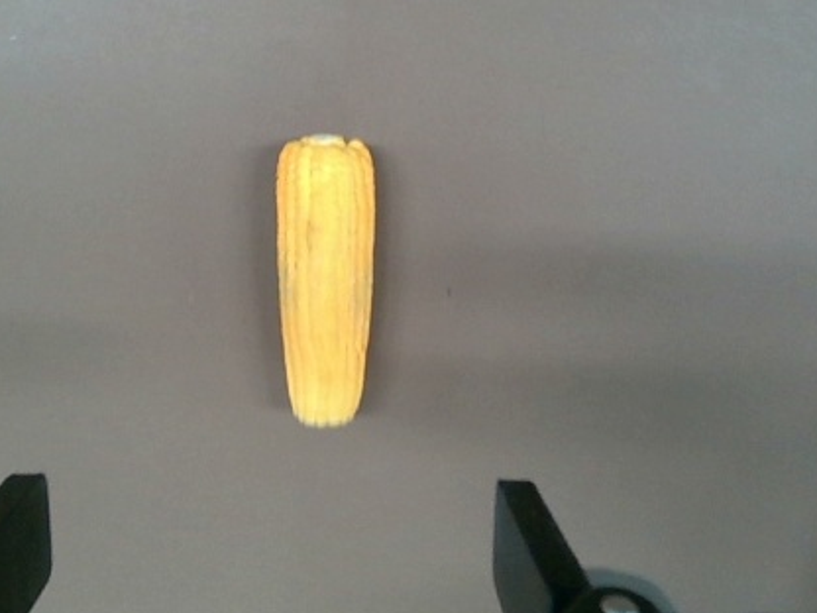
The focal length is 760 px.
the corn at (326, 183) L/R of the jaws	Right
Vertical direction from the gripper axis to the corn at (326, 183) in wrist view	Up
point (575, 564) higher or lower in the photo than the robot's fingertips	Lower
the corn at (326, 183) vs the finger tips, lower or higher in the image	Higher
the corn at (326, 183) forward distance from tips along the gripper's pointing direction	221 mm
